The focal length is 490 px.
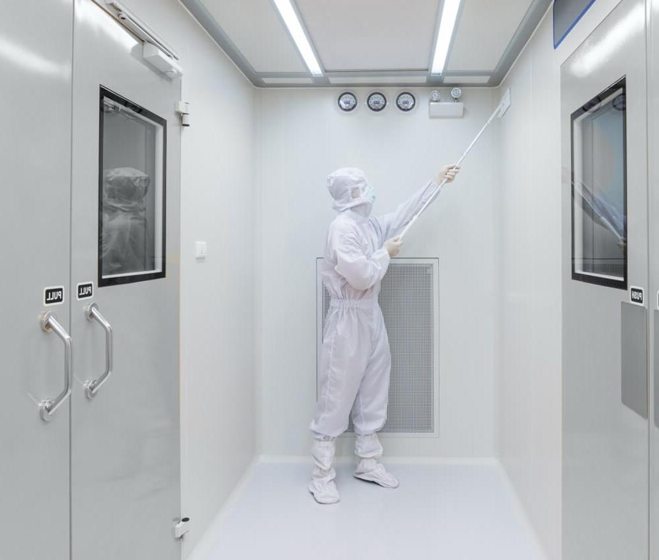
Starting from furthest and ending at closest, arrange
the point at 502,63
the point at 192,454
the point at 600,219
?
the point at 502,63, the point at 192,454, the point at 600,219

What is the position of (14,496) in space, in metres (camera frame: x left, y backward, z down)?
(0.71, -1.11, 0.49)

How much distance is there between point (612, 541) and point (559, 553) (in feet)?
1.78

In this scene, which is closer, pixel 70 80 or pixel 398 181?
pixel 70 80

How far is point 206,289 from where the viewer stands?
2.29 metres

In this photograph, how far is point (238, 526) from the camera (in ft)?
7.87

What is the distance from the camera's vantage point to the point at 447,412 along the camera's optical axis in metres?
3.14

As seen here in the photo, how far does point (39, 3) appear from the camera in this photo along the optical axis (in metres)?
1.17

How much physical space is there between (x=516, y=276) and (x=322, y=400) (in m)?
1.28

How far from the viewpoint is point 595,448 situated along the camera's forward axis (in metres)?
1.59

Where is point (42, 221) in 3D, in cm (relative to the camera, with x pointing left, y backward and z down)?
(70, -120, -14)

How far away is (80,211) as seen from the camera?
1.35 metres

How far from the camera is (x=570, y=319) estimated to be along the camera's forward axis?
1810 mm

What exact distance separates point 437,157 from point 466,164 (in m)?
0.19

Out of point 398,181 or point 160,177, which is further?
point 398,181

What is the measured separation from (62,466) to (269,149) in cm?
234

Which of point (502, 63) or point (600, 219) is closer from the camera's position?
point (600, 219)

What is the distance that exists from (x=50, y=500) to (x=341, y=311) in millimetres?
1761

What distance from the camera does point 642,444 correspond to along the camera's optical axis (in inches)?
51.5

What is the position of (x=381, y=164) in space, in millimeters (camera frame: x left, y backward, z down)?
(-331, -3137, -737)

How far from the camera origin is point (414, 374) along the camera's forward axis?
3139 mm

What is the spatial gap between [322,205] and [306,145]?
0.41 m

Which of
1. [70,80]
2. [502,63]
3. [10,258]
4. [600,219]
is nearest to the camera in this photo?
[10,258]
